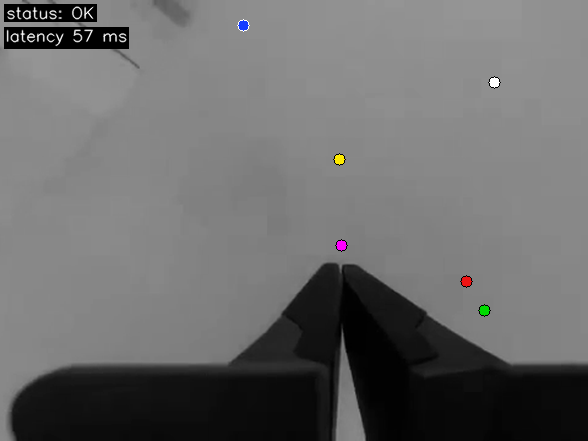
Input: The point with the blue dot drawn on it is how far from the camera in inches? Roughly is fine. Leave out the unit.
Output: 5
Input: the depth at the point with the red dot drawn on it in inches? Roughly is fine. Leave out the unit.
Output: 5
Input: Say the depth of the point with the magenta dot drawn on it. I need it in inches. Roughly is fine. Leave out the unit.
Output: 5
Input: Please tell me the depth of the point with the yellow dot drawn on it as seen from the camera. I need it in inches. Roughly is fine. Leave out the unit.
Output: 5
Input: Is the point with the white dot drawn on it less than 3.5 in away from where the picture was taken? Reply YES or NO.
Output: NO
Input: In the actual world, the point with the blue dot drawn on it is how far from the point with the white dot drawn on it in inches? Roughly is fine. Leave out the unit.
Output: 3
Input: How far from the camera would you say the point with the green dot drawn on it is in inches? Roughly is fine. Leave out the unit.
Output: 5
